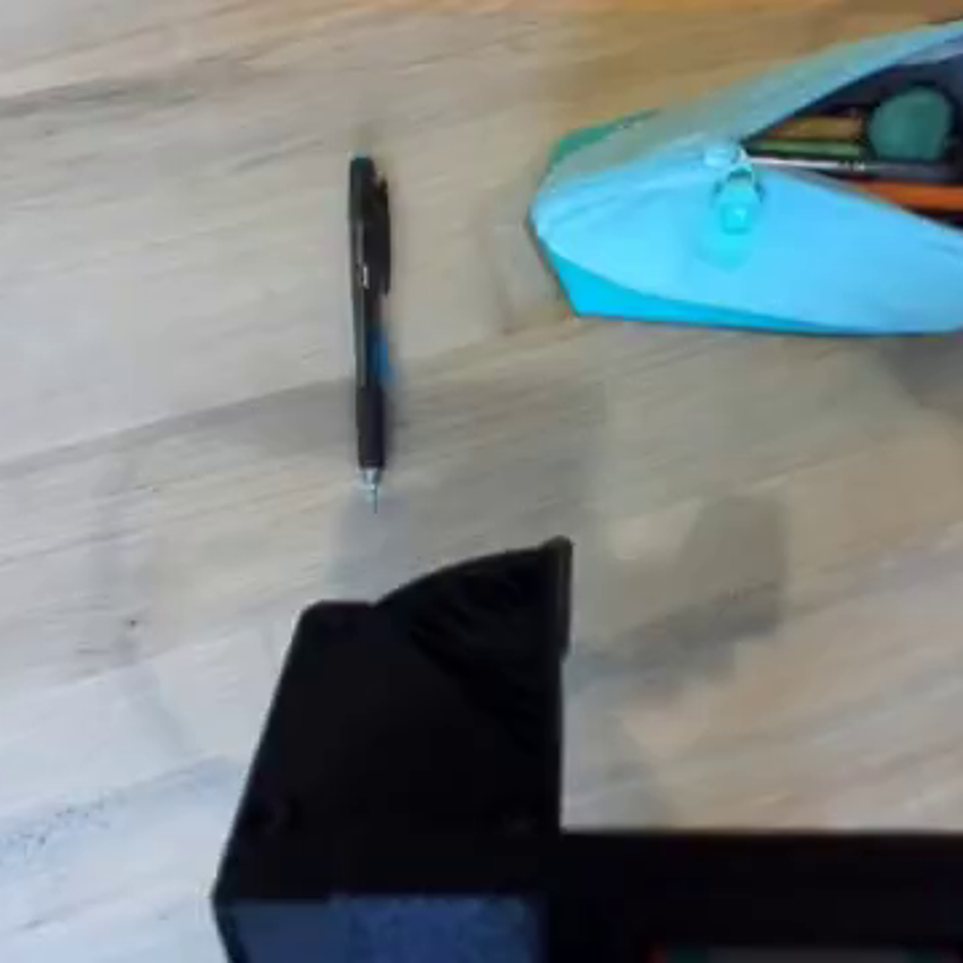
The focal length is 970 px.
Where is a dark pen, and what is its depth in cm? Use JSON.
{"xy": [370, 191], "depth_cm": 40.1}
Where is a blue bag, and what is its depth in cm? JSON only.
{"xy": [691, 236], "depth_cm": 36.8}
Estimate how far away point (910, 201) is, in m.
0.414
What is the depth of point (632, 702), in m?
0.433
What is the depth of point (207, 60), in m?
0.396
